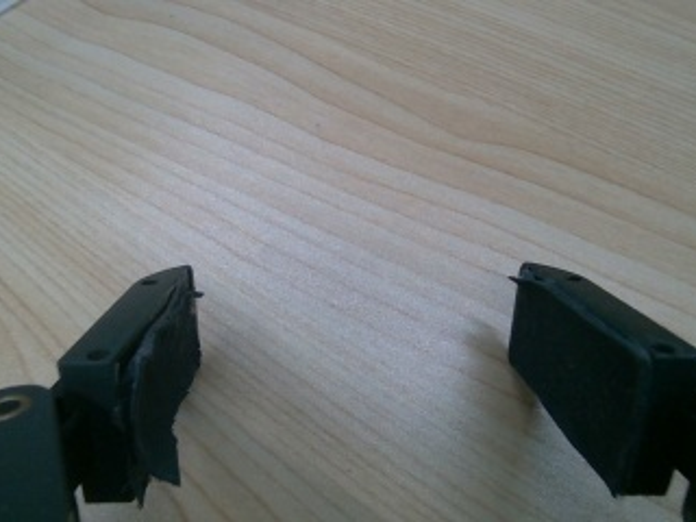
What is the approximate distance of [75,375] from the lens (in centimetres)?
5.9

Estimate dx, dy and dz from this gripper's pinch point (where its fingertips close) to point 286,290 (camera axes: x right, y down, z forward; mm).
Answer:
(-16, 1, 2)

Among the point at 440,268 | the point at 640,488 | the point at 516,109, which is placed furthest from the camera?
the point at 516,109

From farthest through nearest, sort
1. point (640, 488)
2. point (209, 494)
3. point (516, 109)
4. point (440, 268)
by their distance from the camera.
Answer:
point (516, 109)
point (440, 268)
point (209, 494)
point (640, 488)

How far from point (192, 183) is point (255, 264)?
0.032 metres

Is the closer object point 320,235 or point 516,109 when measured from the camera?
point 320,235

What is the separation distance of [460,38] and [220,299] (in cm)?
12.3

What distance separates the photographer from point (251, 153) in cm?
13.5

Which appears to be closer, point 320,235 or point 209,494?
point 209,494

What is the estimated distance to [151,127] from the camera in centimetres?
13.8

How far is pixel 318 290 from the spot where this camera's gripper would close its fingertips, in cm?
0.9

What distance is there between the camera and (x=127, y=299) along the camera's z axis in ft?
0.247

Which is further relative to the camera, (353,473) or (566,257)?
(566,257)

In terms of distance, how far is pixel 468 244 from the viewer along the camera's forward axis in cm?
12.4

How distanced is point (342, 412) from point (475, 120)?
96 millimetres

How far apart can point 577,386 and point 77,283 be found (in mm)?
109

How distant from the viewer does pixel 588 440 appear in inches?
2.90

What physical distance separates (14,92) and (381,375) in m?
0.143

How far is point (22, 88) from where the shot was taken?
0.472 feet

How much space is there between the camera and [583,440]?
7.5 centimetres

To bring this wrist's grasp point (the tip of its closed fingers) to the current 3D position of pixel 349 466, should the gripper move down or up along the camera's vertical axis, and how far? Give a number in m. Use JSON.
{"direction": "down", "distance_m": 0.035}

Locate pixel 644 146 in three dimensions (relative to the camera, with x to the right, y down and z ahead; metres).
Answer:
(0.087, -0.034, 0.144)

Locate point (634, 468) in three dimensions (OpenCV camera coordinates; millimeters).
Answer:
(39, 28, 67)

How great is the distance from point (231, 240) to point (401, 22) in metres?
0.105

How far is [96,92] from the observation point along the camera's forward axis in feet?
0.474

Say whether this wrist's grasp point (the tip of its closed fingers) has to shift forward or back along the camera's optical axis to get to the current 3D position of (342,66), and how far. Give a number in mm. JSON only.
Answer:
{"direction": "forward", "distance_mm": 43}

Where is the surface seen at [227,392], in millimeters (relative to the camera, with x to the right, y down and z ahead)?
(-26, 29, 102)
